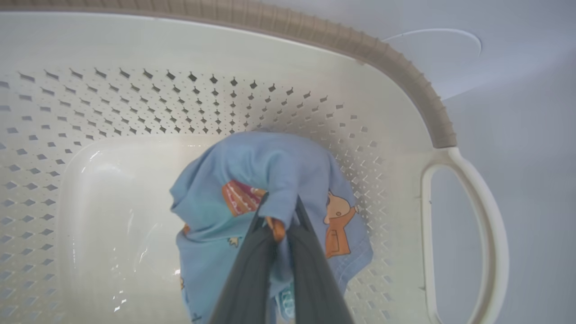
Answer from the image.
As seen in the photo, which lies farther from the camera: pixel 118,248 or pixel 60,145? pixel 118,248
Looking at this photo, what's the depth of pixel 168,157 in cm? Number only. 18.3
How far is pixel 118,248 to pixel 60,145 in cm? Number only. 9.1
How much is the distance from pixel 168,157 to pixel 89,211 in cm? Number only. 7.6
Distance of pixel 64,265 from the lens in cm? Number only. 16.4
